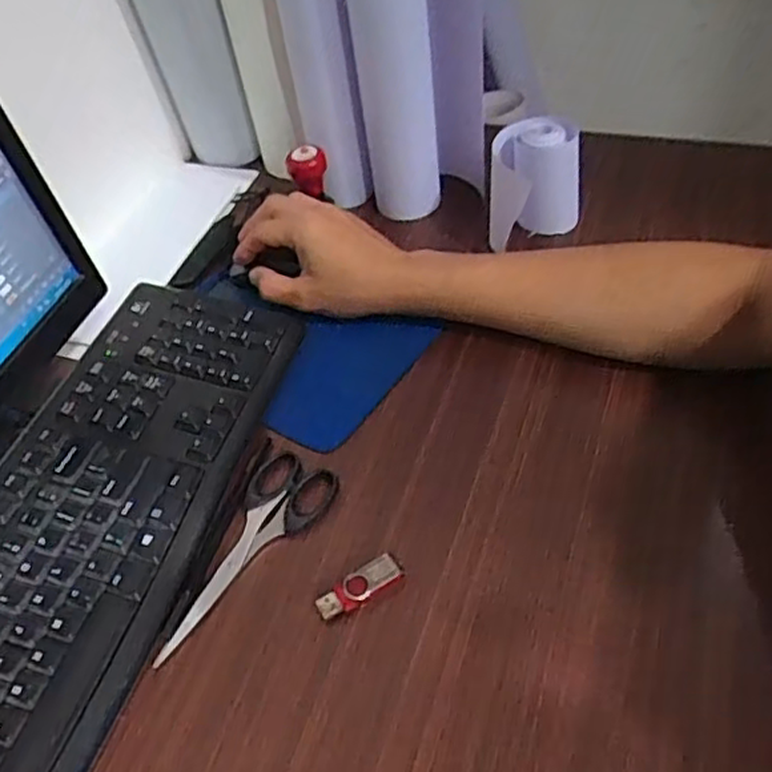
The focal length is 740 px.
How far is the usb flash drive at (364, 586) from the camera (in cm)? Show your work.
Opposite edges: (320, 617), (398, 561)
Real size across the view: about 5.6 cm
Apparent size = sqrt((398 - 320)^2 + (617 - 561)^2) = 96 px
Distance = focal length * real size / apparent size = 740 * 5.6 / 96 = 43.2 cm
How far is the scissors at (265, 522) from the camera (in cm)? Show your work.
Opposite edges: (337, 478), (153, 664)
Real size across the view: about 16.3 cm
Apparent size = sqrt((337 - 153)^2 + (664 - 478)^2) = 262 px
Distance = focal length * real size / apparent size = 740 * 16.3 / 262 = 46.0 cm
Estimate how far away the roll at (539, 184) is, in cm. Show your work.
Opposite edges: (535, 116), (535, 234)
Real size across the view: about 9.7 cm
Apparent size = 234 - 116 = 118 px
Distance = focal length * real size / apparent size = 740 * 9.7 / 118 = 60.8 cm
